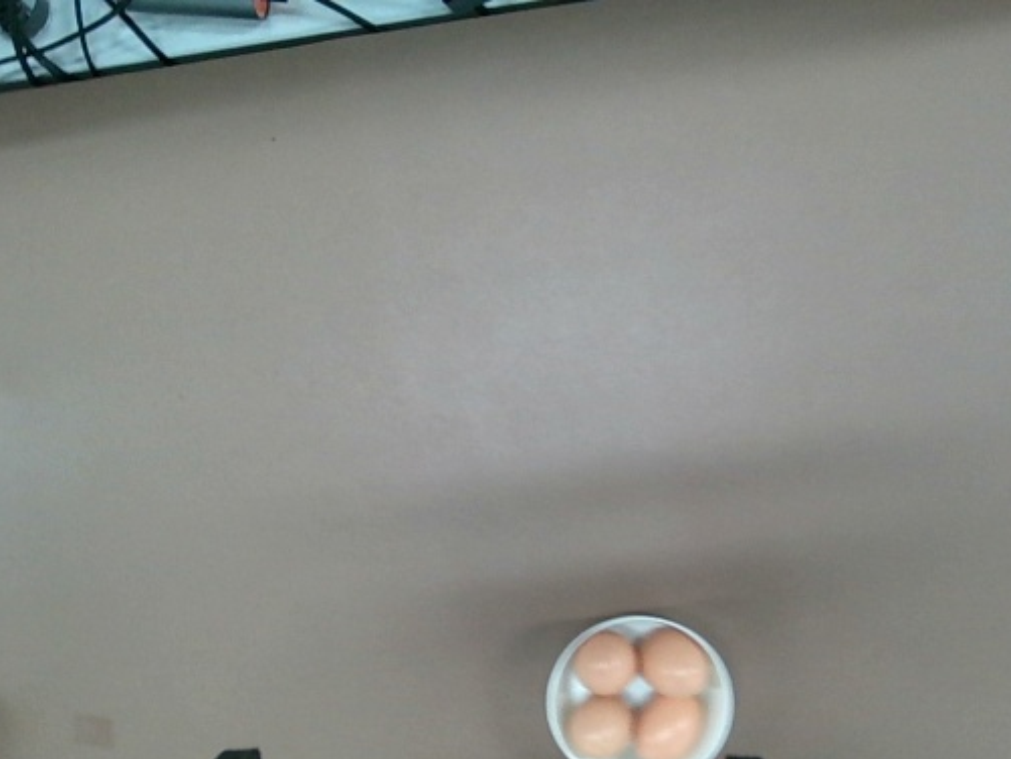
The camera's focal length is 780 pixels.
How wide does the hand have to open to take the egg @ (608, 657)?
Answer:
4.1 centimetres
